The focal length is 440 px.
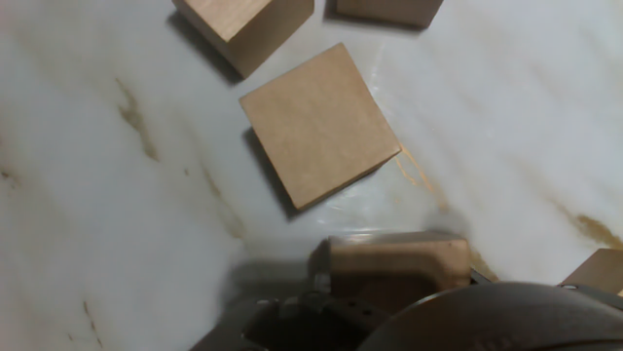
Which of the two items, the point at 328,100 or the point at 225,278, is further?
the point at 225,278

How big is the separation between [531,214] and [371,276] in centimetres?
12.5

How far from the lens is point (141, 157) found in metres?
0.27

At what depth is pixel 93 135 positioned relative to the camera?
26.6 centimetres

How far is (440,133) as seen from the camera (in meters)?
0.27

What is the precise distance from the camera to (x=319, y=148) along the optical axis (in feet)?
0.68

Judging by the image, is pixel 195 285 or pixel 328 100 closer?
pixel 328 100

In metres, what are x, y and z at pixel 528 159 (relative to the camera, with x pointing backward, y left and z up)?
(-0.269, -0.128, 0.011)

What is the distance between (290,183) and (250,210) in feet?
0.22

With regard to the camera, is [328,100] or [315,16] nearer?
[328,100]

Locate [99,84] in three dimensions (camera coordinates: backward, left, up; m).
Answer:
(-0.268, 0.132, 0.056)

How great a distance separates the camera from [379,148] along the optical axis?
0.21 meters

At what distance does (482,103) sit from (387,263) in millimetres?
129

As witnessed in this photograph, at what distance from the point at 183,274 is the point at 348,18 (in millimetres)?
185

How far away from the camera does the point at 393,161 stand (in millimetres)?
268

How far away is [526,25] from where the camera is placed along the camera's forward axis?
27.5cm

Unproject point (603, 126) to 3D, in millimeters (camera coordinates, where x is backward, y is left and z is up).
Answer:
(-271, -175, 31)

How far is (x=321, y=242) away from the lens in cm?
26.3

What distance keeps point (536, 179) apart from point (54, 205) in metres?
0.29

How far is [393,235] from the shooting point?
0.25 m

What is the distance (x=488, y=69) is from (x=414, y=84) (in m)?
0.05
